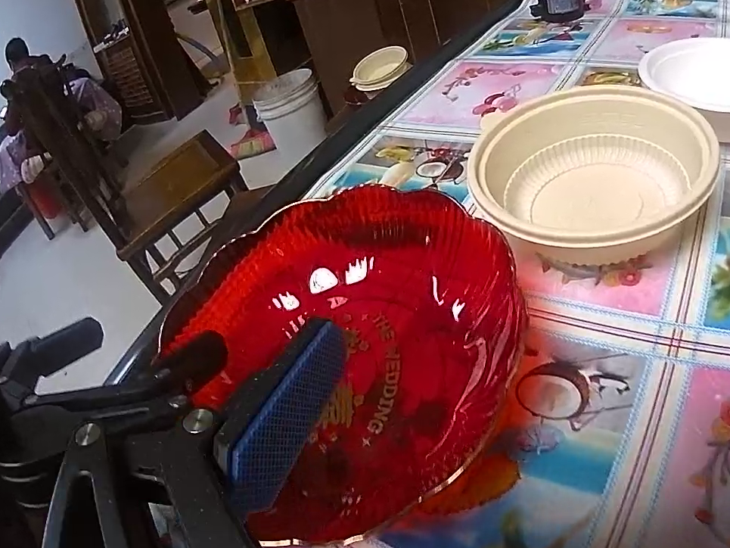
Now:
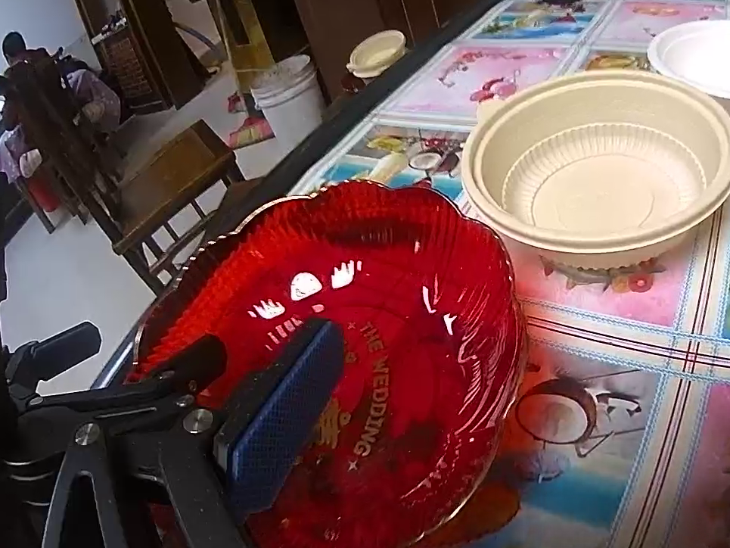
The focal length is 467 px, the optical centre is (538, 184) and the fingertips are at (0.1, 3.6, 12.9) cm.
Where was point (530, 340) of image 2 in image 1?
[529, 328]
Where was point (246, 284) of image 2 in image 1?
[262, 282]
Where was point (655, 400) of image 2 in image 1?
[642, 380]
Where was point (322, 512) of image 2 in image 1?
[337, 484]
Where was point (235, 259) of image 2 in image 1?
[254, 257]
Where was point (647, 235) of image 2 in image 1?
[634, 231]
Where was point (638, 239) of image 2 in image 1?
[625, 235]
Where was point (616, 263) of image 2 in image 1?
[607, 260]
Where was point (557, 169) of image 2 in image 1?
[554, 177]
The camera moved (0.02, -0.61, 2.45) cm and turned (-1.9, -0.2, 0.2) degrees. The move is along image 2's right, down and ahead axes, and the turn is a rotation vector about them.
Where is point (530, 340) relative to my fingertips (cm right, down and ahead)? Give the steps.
In image 1: (529, 328)
Lens distortion: small
Without the rotation = (529, 328) rotated by (1.9, 0.2, -0.2) degrees = (531, 311)
Shift in y = 311 - 340 = -29 px
Pixels from centre = 311 - 184 = 127 px
Depth = (focal length * move down - pixels from centre * move ahead) / shift = (467 * (-0.61) - 127 * 2.45) / (-29) = (-284.87 - 311.15) / (-29) = -596.02 / (-29) = 20.6 cm
Right of the camera ≈ -0.4 cm
Down from the camera ≈ 7.2 cm
From the fingertips = (right, down, depth) - fingertips = (-0.4, 7.2, 20.6) - (0.1, 3.6, 12.9) = (-0.5, 3.6, 7.7) cm
Between the fingers? no
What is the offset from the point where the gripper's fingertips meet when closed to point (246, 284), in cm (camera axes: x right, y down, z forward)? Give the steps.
In image 1: (262, 282)
Lens distortion: too large to triangulate
Depth ≈ 24.1 cm
Right of the camera ≈ -18.0 cm
Down from the camera ≈ 6.2 cm
From the fingertips = (right, down, depth) - fingertips = (-18.0, 6.2, 24.1) - (0.1, 3.6, 12.9) = (-18.1, 2.6, 11.2) cm
Between the fingers? no
